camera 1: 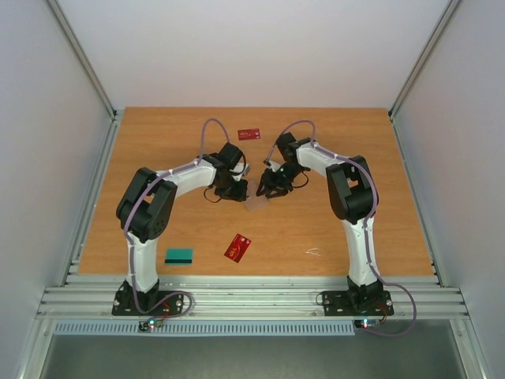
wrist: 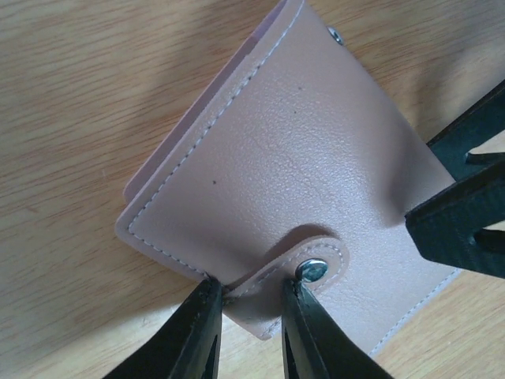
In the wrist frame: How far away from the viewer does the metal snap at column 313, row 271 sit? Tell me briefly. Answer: Looks like 89mm.
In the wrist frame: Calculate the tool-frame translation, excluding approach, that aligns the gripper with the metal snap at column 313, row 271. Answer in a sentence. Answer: I'd say 18mm right and 11mm up.
